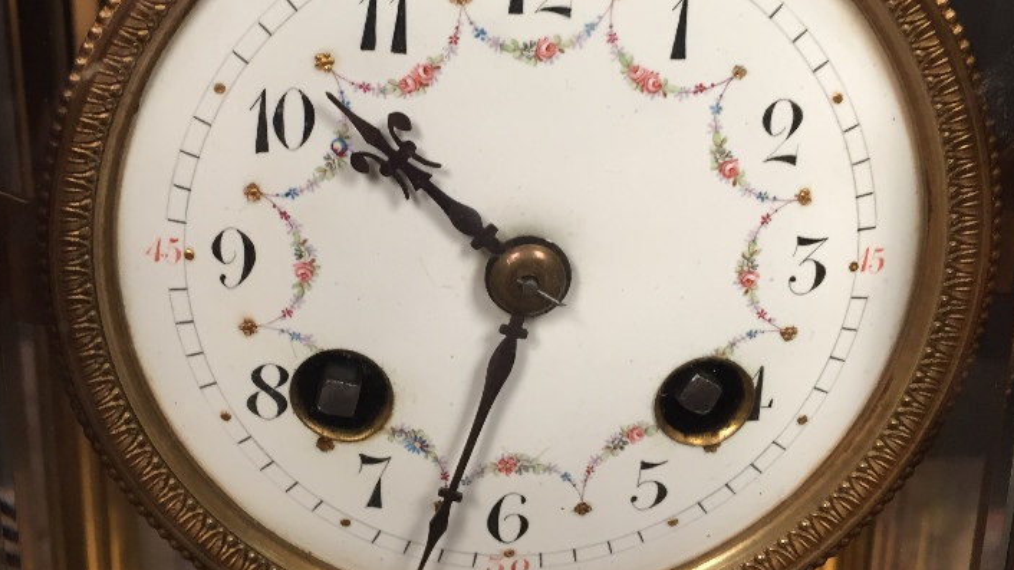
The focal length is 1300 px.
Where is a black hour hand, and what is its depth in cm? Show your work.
Pixel: (414, 173)
Edges: (326, 94), (503, 251)
Apparent size = √((503 − 326)² + (251 − 94)²) = 237 px
Physical size ≈ 2.9 cm
Depth = focal length × physical size ÷ apparent size = 1300 × 2.9 ÷ 237 = 15.9 cm
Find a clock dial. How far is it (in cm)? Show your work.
Pixel: (522, 233)
Edges: (62, 283), (988, 183)
Apparent size = √((988 − 62)² + (283 − 183)²) = 931 px
Physical size ≈ 11.5 cm
Depth = focal length × physical size ÷ apparent size = 1300 × 11.5 ÷ 931 = 16.1 cm
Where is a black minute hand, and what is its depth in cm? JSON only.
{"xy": [481, 411], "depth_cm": 16.4}
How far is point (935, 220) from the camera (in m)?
0.16
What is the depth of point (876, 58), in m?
0.16
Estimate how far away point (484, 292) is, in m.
0.16
